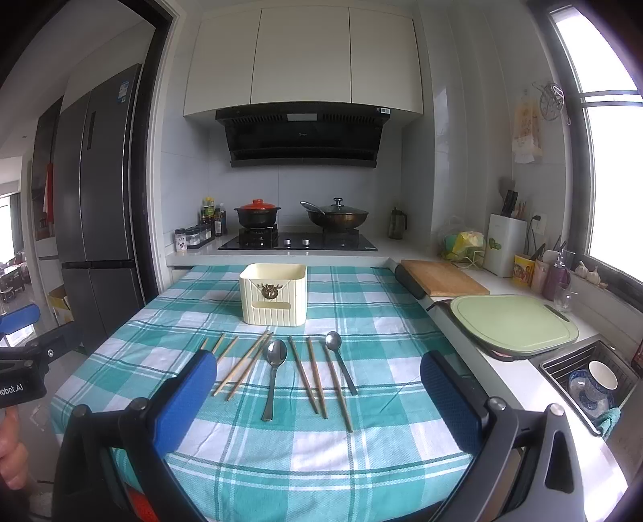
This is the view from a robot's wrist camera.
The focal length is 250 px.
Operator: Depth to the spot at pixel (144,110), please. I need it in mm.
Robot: The spot at pixel (144,110) appears at a camera distance of 713 mm.
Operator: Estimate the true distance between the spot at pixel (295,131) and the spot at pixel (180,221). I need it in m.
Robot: The actual distance between the spot at pixel (295,131) and the spot at pixel (180,221) is close to 0.803 m.
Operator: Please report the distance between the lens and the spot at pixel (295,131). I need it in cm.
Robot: The range from the camera to the spot at pixel (295,131) is 120.9 cm.
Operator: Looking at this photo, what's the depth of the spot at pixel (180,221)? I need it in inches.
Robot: The camera sees the spot at pixel (180,221) at a depth of 45.2 in.
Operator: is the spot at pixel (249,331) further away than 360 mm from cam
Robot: Yes.
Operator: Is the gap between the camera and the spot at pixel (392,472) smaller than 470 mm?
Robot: Yes.
